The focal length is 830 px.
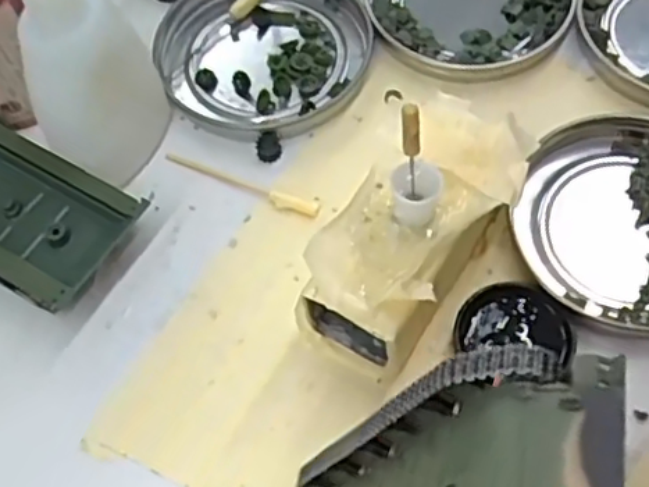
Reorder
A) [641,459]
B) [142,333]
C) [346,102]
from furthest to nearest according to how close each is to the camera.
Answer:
[346,102] → [142,333] → [641,459]

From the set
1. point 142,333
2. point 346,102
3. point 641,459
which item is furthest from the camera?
point 346,102

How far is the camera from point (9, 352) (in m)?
0.266

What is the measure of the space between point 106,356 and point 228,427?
46 millimetres

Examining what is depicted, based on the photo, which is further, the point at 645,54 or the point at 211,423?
the point at 645,54

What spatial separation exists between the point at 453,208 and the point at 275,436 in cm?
8.5

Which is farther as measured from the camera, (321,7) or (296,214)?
(321,7)

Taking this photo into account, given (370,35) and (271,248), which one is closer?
(271,248)

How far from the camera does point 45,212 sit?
0.930 feet

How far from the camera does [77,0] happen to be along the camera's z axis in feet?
0.809

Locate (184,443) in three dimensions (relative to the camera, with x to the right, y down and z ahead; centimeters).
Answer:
(-4.1, 5.9, 24.9)

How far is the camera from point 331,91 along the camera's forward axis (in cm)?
30.7

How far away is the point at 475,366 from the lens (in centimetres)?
13.1

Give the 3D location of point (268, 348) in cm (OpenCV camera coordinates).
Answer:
(-1.7, 3.3, 26.2)

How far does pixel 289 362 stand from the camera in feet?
0.850

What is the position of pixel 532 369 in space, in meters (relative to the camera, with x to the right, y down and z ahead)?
(0.032, 0.019, 0.126)

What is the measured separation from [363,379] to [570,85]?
0.137m

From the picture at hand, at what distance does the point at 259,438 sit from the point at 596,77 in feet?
0.580

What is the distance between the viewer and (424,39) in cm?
31.4

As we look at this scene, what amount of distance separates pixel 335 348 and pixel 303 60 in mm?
113

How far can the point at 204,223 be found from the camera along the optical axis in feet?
0.933

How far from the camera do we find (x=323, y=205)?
28.3 centimetres

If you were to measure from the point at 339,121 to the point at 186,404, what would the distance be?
0.372 feet
